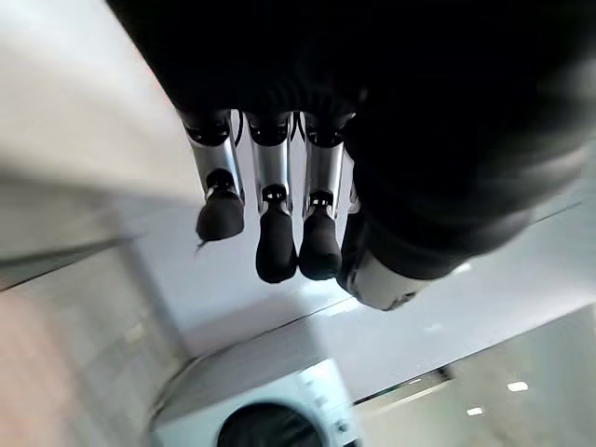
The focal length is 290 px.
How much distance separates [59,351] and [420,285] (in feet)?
3.651

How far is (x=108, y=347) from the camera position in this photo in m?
1.027

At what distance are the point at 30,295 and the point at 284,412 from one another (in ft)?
2.919

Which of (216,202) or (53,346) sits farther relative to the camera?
(53,346)

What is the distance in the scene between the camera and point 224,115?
0.101 metres

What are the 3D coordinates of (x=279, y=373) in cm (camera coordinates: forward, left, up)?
(109.1, 8.9, -49.9)

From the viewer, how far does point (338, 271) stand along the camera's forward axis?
12.5 cm

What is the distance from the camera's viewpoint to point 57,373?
825mm

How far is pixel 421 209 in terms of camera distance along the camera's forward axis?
0.067 meters

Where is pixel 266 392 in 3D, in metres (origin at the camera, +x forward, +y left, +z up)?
(1.056, 0.133, -0.550)

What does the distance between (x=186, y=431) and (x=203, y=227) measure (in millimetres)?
1197

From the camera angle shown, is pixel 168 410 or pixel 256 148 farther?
pixel 168 410

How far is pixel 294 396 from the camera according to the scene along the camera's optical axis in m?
1.072

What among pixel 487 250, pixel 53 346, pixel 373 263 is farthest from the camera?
pixel 53 346

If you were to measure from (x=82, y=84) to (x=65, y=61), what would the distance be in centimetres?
9.3

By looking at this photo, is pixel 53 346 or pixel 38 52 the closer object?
pixel 38 52

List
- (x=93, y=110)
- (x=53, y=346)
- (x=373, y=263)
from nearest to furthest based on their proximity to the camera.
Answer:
1. (x=373, y=263)
2. (x=93, y=110)
3. (x=53, y=346)

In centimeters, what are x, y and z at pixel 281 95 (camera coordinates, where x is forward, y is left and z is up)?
(6.5, 0.5, 3.2)

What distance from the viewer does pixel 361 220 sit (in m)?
0.103

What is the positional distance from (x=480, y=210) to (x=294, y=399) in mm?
1173

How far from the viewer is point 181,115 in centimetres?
9.0

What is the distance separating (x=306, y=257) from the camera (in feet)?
0.409
